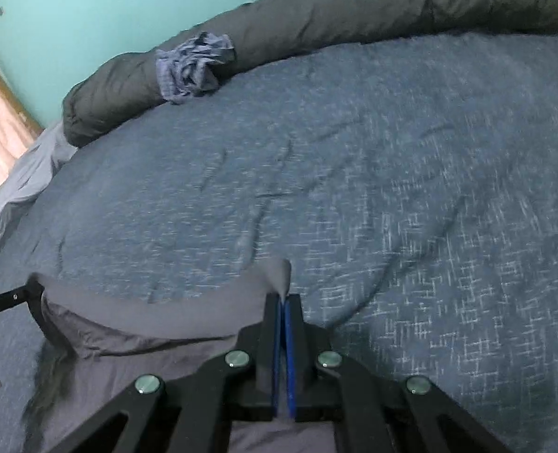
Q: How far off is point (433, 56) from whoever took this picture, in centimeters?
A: Around 42.7 cm.
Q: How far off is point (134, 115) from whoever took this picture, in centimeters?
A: Around 83.5 cm.
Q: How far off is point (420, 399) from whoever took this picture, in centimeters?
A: Around 5.8 cm.
